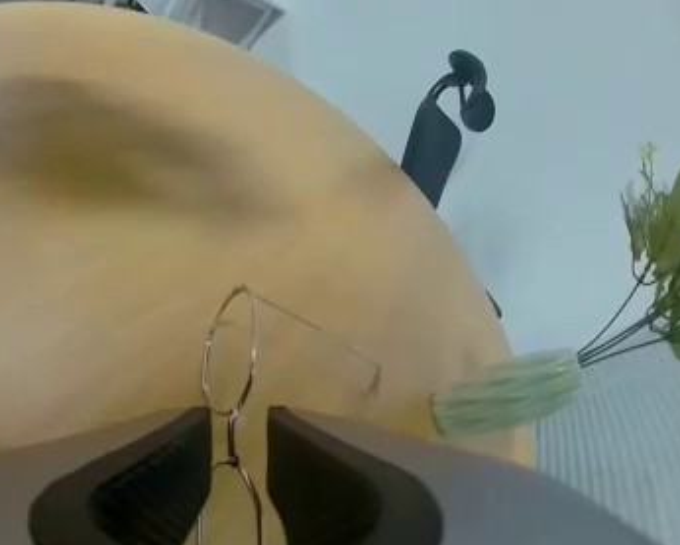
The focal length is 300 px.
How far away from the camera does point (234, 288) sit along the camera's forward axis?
171 mm

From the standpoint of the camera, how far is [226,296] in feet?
0.54

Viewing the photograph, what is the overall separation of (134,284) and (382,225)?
33.3cm

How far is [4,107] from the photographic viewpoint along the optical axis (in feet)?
0.30

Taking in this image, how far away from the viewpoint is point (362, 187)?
431 millimetres

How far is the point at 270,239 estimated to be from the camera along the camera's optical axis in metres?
0.22

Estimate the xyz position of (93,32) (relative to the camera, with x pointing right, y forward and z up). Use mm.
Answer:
(-229, 181, 255)

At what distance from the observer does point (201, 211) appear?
0.18 meters

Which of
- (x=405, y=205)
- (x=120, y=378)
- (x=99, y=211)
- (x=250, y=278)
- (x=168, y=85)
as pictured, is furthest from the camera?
(x=405, y=205)

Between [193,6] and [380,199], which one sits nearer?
[380,199]

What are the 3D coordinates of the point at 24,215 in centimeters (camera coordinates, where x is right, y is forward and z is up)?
(-14.6, 8.7, 2.8)

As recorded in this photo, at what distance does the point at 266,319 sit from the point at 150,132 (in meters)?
0.17

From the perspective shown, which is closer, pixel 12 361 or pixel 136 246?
pixel 12 361

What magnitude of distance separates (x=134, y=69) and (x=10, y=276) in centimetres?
23.9

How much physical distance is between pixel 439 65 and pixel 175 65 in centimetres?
117.5

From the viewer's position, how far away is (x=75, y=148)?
0.12 m

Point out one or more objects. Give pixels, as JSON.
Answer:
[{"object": "thin metal wire-rimmed glasses", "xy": [228, 349]}]

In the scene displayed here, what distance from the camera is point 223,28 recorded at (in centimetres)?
137.5
